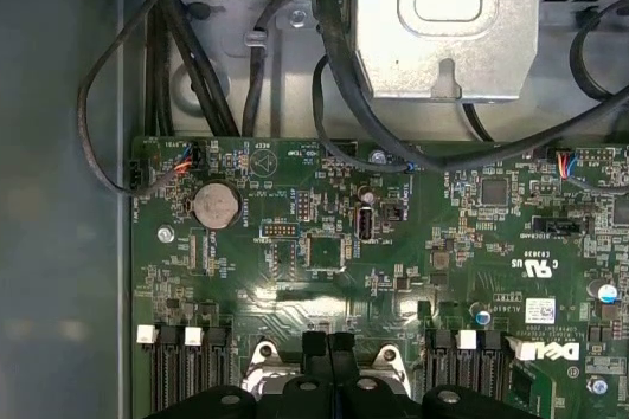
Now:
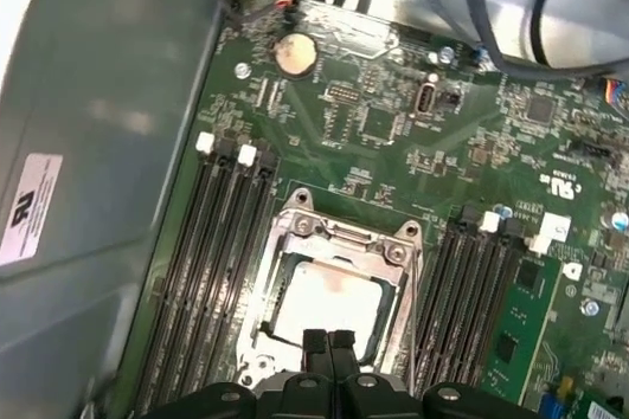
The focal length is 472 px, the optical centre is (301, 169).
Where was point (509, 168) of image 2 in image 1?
[476, 262]
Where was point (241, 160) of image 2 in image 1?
[188, 342]
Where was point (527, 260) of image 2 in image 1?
[518, 368]
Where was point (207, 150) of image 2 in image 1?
[151, 341]
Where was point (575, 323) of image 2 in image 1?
[585, 404]
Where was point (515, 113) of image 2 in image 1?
[468, 202]
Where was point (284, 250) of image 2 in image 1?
hidden
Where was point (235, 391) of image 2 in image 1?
on the gripper
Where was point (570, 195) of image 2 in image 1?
[548, 274]
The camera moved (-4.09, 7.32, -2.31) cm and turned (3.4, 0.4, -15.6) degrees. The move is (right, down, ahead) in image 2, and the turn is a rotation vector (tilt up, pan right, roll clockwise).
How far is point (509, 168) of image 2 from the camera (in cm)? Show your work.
In image 1: (476, 262)
Lens distortion: small
Corrected for the turn = (476, 262) rotated by (-3.4, -0.4, 15.6) degrees = (439, 335)
Parallax in y = 335 − 168 = 167 px
Pixels from centre = 335 − 169 = 166 px
Depth = (focal length × move down − pixels from centre × move ahead) / parallax = (472 × 7.32 − 166 × (-2.31)) / 167 = (3455.04 − (-383.46)) / 167 = 3838.5 / 167 = 23.0 cm
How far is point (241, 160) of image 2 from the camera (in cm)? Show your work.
In image 1: (188, 342)
Lens distortion: small
Corrected for the turn = (188, 342) rotated by (-3.4, -0.4, 15.6) degrees = (135, 336)
Parallax in y = 336 − 160 = 176 px
Pixels from centre = 336 − 169 = 167 px
Depth = (focal length × move down − pixels from centre × move ahead) / parallax = (472 × 7.32 − 167 × (-2.31)) / 176 = (3455.04 − (-385.77)) / 176 = 3840.81 / 176 = 21.8 cm
